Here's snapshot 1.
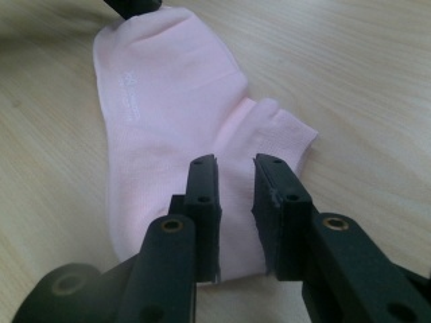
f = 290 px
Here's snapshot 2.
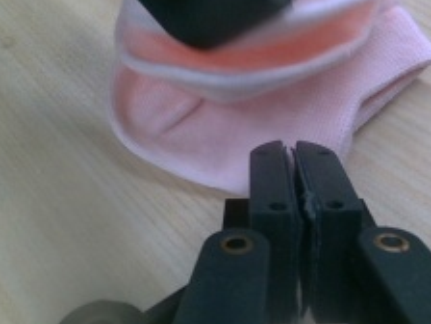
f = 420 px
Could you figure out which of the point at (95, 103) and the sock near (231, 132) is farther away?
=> The point at (95, 103).
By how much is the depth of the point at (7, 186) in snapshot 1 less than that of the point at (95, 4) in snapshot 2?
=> 2.7 cm.
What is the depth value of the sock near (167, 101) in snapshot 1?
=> Roughly 16.1 cm.
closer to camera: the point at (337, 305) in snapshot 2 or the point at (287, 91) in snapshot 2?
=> The point at (337, 305) in snapshot 2.
